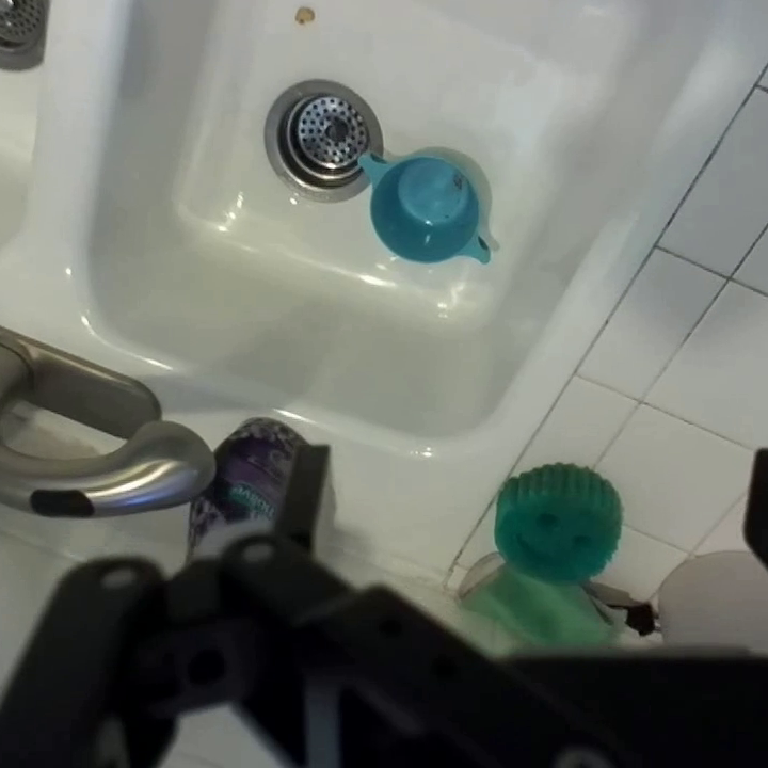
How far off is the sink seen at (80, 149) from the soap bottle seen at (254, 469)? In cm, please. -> 27.7 cm
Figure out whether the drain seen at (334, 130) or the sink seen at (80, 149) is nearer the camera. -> the sink
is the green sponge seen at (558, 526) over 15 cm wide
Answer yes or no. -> no
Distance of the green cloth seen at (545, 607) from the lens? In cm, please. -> 66.8 cm
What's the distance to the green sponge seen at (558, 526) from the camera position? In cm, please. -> 60.2 cm
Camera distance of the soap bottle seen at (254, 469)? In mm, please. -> 597 mm
